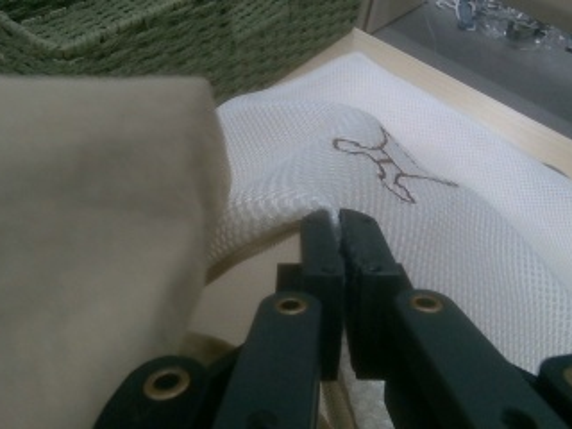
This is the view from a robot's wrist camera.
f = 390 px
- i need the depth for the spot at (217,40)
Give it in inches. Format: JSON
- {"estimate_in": 12.4}
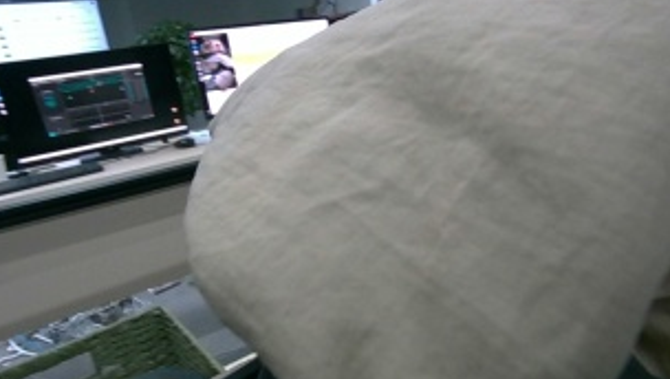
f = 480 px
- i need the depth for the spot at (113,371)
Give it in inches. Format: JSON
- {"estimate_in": 21.6}
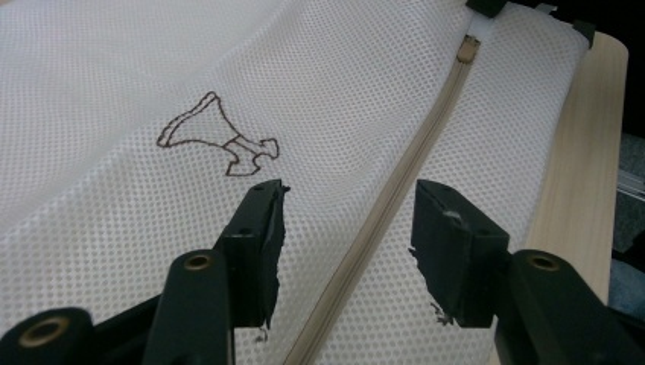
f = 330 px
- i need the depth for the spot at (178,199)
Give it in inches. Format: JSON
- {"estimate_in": 7.7}
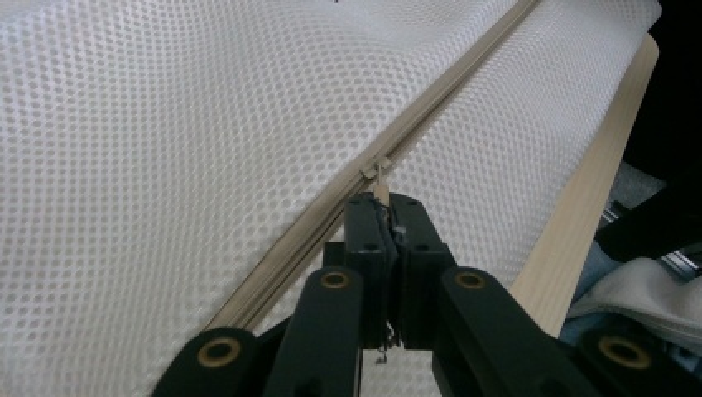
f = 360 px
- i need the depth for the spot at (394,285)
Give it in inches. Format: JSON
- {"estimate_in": 3.3}
